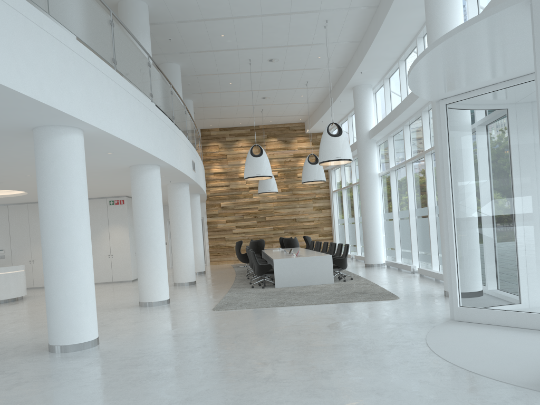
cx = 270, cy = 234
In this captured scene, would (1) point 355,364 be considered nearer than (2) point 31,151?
Yes

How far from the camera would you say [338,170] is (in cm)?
2219

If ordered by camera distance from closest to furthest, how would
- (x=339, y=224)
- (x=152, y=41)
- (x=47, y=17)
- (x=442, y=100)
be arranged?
1. (x=47, y=17)
2. (x=442, y=100)
3. (x=152, y=41)
4. (x=339, y=224)

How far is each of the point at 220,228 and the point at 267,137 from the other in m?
5.02

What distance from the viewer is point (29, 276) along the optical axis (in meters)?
16.7

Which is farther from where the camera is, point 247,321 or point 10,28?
point 247,321

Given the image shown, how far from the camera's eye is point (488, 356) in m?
4.83

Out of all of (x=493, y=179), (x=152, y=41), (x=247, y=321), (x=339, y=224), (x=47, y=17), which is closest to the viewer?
(x=47, y=17)

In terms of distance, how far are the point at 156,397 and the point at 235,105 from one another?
1630 centimetres

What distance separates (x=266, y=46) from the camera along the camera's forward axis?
13.3m

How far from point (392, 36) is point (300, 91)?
6.36 metres

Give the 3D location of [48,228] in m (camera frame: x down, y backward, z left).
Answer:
(-0.09, -6.37, 3.02)

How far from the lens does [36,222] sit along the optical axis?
1673 cm

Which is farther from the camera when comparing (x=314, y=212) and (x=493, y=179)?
(x=314, y=212)

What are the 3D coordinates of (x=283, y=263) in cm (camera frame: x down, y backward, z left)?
(73, -1181, -34)

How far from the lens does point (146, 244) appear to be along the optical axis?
10.2 m

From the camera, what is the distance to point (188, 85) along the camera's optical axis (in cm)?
1624

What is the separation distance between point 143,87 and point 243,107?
35.8ft

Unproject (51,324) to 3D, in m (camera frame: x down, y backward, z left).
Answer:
(1.23, -6.41, 2.99)

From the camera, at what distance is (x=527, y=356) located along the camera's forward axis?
474cm

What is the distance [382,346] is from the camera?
5.52 meters

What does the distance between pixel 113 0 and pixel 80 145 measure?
5.26m

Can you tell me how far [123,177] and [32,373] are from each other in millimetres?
7398
